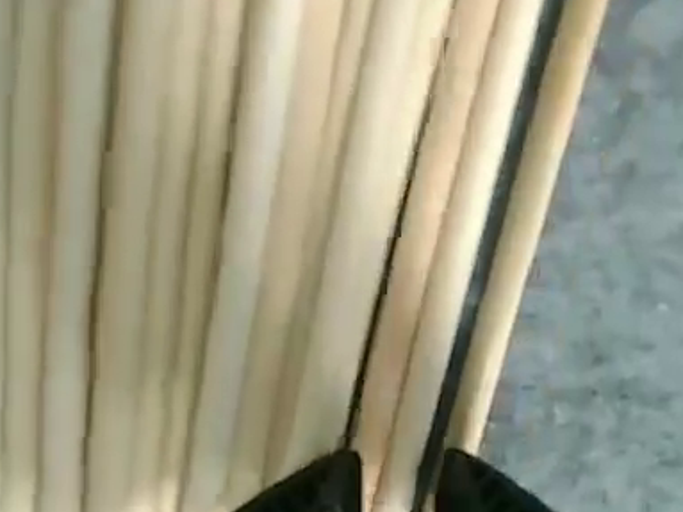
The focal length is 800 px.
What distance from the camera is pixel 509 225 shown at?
11.7cm

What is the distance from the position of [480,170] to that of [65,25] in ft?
0.195

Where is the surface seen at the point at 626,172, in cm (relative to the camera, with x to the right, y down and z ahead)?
(4.1, -1.2, 11.4)

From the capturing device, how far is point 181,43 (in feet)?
0.375

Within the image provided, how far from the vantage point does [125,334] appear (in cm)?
12.0

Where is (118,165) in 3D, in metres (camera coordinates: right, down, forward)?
(-0.031, -0.012, 0.116)

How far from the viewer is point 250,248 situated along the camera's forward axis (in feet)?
0.385

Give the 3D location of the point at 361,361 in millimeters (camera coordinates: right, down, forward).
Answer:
(3, 16, 122)

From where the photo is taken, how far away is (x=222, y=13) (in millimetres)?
115

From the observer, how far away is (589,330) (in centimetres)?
11.9

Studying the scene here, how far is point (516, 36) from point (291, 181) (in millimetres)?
37

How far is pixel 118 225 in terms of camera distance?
0.117 m

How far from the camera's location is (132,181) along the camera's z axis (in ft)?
0.379

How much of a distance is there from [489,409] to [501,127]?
0.139ft

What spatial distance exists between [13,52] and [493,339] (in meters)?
0.078

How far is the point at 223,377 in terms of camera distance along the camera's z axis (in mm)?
121

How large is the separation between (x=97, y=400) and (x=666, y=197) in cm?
9.0
